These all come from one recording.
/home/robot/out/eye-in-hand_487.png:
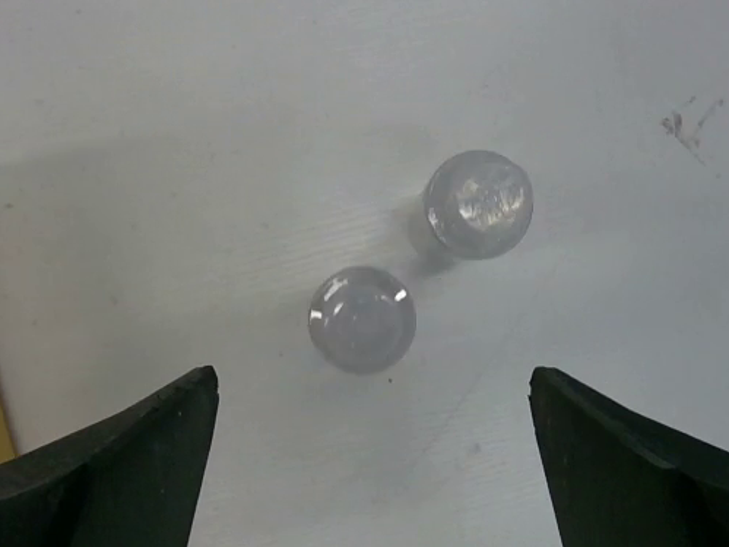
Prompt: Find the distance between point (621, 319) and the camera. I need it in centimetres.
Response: 30.9 centimeters

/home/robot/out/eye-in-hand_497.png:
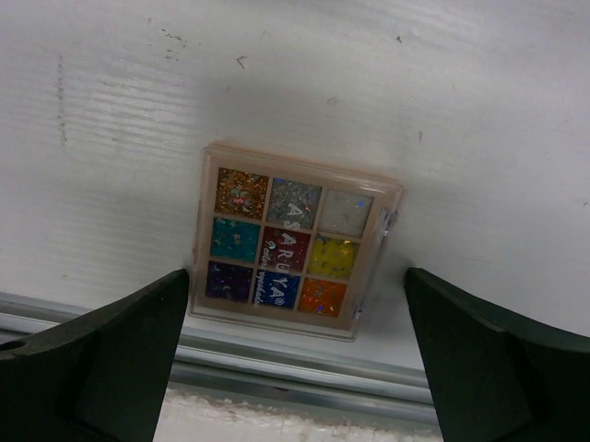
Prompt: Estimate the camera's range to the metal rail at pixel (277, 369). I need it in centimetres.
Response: 16.8 centimeters

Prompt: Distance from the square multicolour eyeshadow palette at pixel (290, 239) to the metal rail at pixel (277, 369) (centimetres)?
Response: 7.0 centimeters

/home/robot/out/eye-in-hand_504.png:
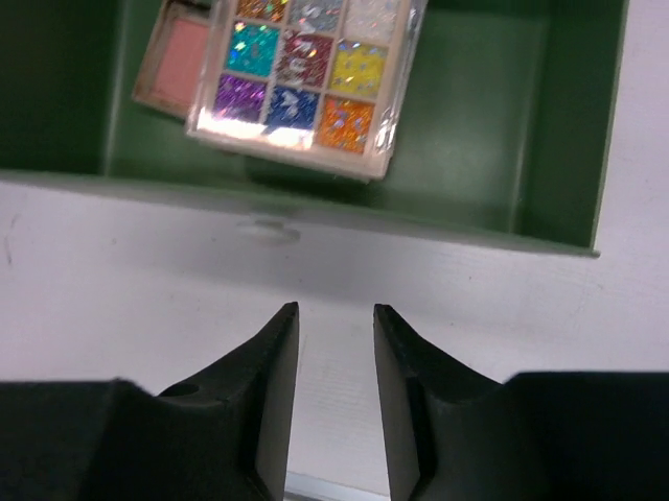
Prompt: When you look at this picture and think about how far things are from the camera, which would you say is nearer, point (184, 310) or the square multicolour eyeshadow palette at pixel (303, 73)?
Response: The square multicolour eyeshadow palette at pixel (303, 73)

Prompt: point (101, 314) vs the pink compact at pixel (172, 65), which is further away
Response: Point (101, 314)

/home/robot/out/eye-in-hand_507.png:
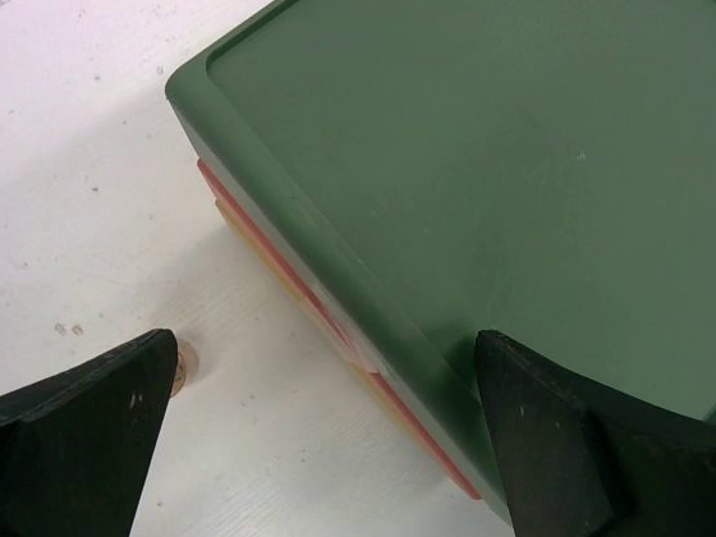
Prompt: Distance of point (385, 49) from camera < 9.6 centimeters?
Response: No

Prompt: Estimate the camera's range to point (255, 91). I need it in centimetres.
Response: 14.8 centimeters

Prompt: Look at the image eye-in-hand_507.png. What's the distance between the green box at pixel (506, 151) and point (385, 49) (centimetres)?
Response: 5.0 centimeters

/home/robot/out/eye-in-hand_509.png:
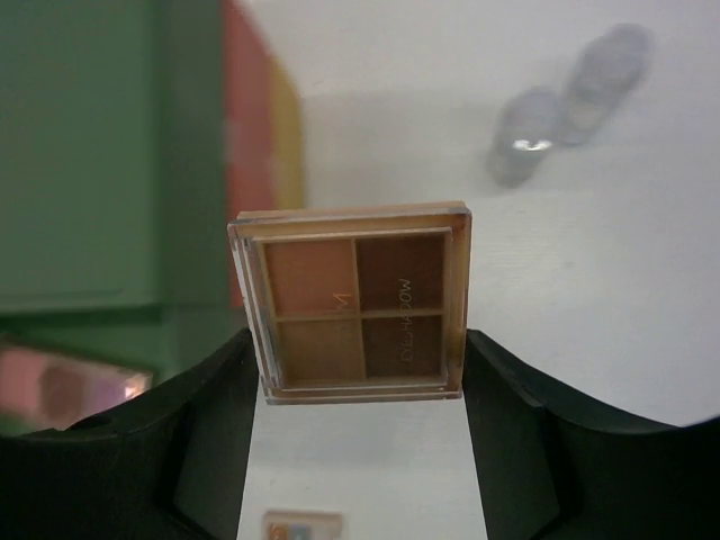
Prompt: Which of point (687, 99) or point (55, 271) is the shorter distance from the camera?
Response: Point (55, 271)

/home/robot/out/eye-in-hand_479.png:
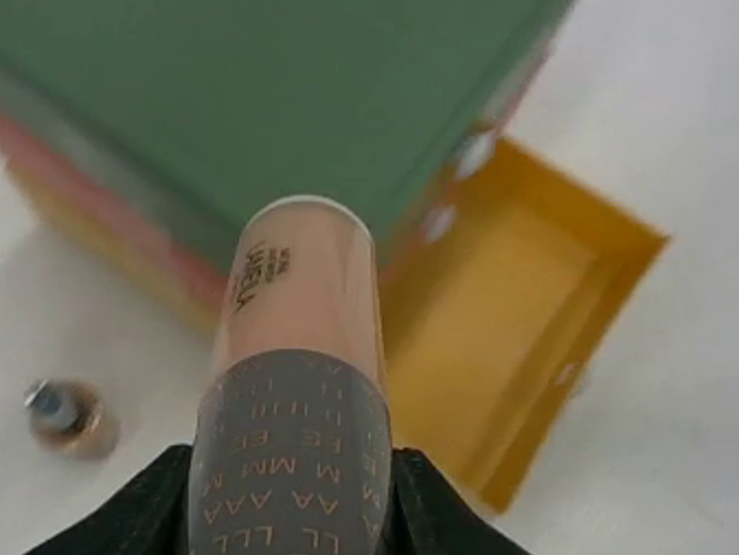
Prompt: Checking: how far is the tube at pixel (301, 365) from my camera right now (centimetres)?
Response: 12.6 centimeters

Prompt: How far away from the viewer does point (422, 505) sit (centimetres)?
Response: 11.1 centimeters

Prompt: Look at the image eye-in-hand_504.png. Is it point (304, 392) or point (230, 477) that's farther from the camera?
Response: Point (304, 392)

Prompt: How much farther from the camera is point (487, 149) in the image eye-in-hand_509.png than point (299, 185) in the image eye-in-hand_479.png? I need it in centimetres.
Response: 9.2 centimeters

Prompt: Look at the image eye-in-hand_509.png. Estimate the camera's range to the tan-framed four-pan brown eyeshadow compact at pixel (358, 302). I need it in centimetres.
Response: 12.3 centimeters

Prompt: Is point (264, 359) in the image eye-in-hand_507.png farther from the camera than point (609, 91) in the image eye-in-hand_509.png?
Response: Yes

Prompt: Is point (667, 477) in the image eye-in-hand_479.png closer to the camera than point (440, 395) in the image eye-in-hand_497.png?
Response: No

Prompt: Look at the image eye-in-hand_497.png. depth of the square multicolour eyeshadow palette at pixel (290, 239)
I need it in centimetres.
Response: 13.7 centimeters

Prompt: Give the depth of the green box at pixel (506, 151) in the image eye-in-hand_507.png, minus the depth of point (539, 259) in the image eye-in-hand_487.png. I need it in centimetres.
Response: -14.6 centimeters

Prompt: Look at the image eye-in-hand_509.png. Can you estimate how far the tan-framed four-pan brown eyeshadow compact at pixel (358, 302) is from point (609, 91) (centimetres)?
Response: 26.5 centimeters

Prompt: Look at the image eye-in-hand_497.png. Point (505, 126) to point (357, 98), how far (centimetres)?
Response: 5.2 centimeters

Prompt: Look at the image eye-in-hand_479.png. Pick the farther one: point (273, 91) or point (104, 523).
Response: Point (273, 91)

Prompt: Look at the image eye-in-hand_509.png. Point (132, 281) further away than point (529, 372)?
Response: Yes

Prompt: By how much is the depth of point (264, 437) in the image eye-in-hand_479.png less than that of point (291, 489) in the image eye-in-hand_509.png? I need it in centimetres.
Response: 27.5 centimeters

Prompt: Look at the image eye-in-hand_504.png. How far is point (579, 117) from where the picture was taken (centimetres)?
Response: 12.8 centimeters

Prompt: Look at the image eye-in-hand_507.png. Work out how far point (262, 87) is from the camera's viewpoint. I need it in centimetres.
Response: 14.9 centimeters

